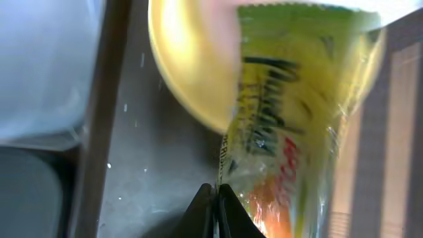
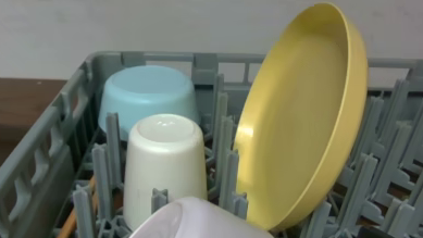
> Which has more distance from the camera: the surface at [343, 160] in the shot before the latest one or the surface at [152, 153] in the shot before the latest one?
Farther: the surface at [343, 160] in the shot before the latest one
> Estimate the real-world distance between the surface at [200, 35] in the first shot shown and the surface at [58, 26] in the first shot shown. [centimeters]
The distance is about 10.7 centimetres.
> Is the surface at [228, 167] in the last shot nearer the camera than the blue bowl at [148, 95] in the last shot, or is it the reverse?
That would be the surface at [228, 167] in the last shot.
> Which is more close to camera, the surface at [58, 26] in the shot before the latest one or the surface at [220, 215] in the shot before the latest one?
The surface at [220, 215] in the shot before the latest one is nearer the lens.
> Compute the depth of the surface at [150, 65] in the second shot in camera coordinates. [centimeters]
Somewhere near 42.2 centimetres.
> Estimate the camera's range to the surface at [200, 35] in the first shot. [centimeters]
Estimated at 18.2 centimetres.
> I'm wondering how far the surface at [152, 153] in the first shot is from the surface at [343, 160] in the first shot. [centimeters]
The distance is about 18.2 centimetres.
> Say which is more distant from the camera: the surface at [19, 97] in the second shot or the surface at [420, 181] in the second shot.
The surface at [19, 97] in the second shot, I'd say.
